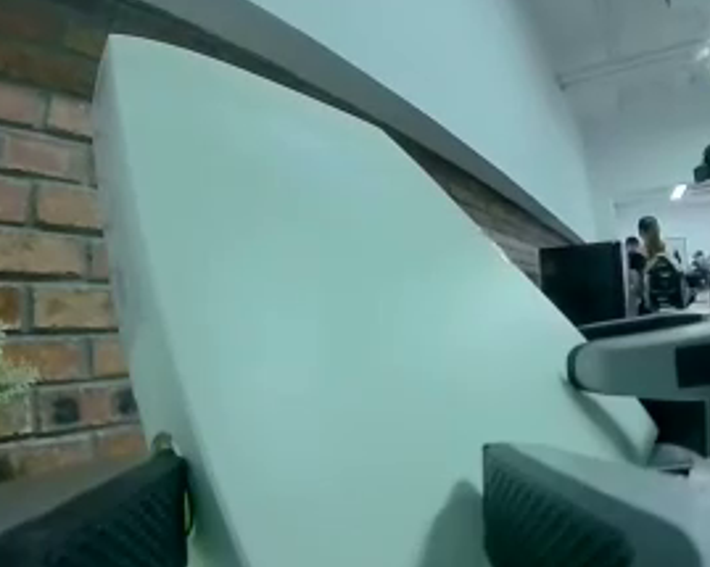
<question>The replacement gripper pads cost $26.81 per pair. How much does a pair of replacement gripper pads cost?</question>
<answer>$26.81</answer>
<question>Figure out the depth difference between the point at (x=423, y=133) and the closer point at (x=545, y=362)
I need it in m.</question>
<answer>0.773</answer>
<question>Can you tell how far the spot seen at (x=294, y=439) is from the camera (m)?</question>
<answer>0.082</answer>
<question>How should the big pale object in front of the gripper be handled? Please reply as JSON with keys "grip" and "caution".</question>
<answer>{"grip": "hold it firmly but gently by its edge", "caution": "move it slowly so it doesn't bump the things around it"}</answer>
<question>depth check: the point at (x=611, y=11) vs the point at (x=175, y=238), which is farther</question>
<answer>point at (x=611, y=11)</answer>
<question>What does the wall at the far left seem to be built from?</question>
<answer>Bricks and mortar</answer>
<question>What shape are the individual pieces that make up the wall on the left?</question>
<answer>Rectangular</answer>
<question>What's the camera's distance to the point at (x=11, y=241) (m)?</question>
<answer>0.345</answer>
